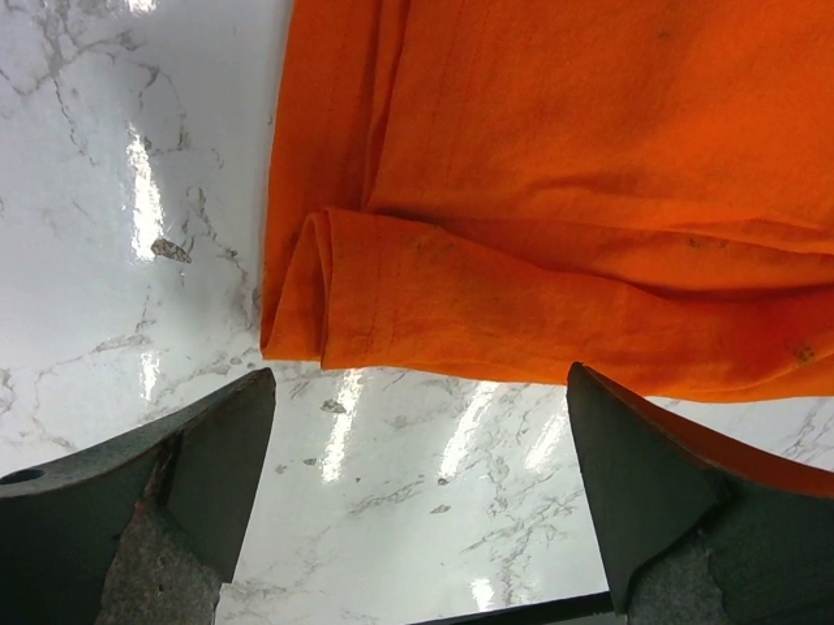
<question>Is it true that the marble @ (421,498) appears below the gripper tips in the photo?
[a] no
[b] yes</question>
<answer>[b] yes</answer>
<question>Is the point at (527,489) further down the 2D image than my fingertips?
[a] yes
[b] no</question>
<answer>[a] yes</answer>
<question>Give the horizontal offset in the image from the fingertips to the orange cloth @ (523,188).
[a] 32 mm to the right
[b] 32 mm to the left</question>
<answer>[a] 32 mm to the right</answer>
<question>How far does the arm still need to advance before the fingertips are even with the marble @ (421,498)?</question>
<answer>12 mm</answer>
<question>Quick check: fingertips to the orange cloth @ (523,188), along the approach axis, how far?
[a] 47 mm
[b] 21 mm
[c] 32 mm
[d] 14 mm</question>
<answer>[a] 47 mm</answer>
